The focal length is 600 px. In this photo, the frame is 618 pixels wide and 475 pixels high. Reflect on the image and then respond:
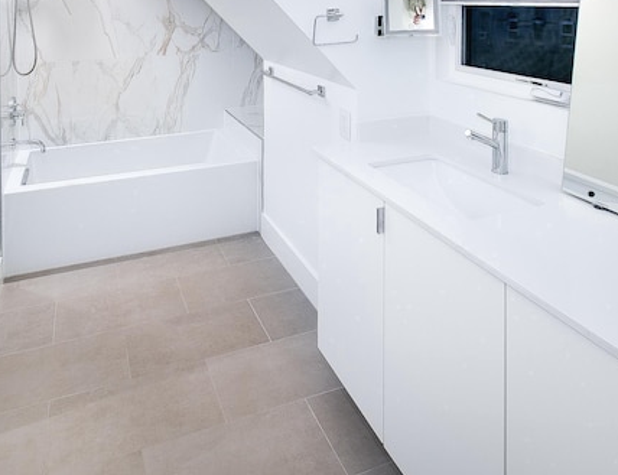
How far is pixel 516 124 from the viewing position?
2027 millimetres

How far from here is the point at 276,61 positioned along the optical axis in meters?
3.12

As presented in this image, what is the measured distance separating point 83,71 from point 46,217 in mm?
1358

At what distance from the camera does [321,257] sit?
2286 millimetres

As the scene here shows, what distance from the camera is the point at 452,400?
1.48 meters

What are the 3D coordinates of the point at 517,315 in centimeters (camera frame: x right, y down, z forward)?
(42, 15, 120)

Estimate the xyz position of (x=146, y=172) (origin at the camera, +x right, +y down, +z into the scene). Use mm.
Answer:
(-976, -392, 3552)

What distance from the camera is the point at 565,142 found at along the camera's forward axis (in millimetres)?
1802

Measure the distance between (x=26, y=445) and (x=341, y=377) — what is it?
110cm

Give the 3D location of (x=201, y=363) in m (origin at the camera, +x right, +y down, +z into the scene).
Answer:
(-0.45, 0.52, 2.51)

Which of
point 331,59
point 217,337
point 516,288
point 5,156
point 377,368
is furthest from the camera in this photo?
point 5,156

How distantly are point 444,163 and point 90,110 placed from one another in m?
3.05

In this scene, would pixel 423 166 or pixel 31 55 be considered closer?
pixel 423 166

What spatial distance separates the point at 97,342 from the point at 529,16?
2200 mm

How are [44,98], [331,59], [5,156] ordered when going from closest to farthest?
[331,59] < [5,156] < [44,98]

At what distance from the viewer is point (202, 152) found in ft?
15.2

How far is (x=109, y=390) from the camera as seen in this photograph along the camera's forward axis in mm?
2347

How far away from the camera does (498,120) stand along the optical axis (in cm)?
188

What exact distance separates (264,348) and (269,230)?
3.76 feet

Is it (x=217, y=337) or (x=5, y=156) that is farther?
(x=5, y=156)

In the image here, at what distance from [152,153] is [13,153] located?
0.97m

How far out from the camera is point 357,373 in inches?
80.9
